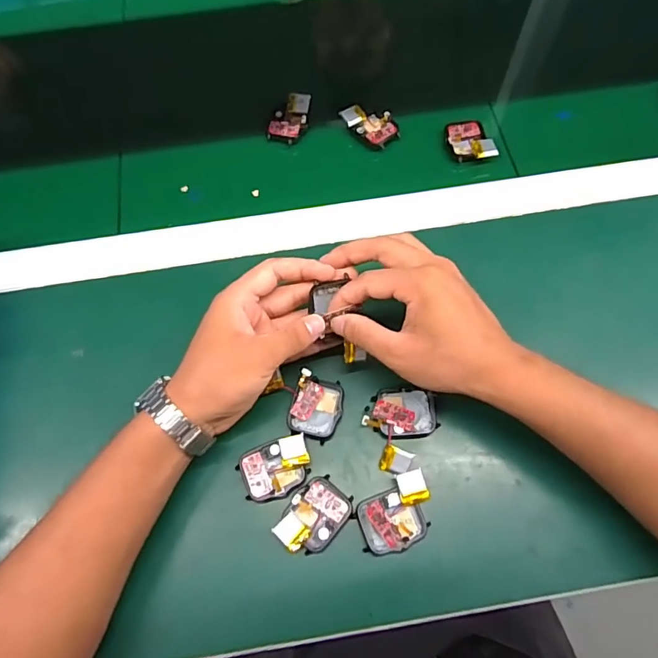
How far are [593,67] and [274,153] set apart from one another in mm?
795

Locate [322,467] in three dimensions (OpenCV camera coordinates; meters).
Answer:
(-0.005, 0.104, 0.354)

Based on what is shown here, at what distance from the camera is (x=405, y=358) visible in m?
0.307

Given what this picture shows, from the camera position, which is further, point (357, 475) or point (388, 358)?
point (357, 475)

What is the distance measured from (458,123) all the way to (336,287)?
239mm

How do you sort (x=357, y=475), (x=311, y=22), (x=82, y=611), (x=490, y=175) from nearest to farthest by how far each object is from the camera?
1. (x=82, y=611)
2. (x=357, y=475)
3. (x=490, y=175)
4. (x=311, y=22)

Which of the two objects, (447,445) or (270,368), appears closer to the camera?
(270,368)

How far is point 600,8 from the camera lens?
843 mm

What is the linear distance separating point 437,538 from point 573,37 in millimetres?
990

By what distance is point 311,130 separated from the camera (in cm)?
47.4

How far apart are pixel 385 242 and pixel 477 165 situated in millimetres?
189

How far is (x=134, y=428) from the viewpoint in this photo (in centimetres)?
29.7

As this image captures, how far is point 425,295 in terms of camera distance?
29.8 cm

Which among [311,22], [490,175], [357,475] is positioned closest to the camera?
[357,475]

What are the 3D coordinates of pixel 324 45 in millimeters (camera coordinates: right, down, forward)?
(-11, -603, 1017)

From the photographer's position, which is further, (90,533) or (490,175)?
(490,175)

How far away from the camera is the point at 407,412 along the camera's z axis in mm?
351

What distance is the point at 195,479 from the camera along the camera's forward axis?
33.7 centimetres

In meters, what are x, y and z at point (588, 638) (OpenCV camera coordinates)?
(0.509, 0.608, 0.928)

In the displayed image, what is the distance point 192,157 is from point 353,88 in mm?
724

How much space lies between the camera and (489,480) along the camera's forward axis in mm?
343

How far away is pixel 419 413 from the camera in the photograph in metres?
0.363

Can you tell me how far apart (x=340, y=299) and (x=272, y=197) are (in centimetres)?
19.8
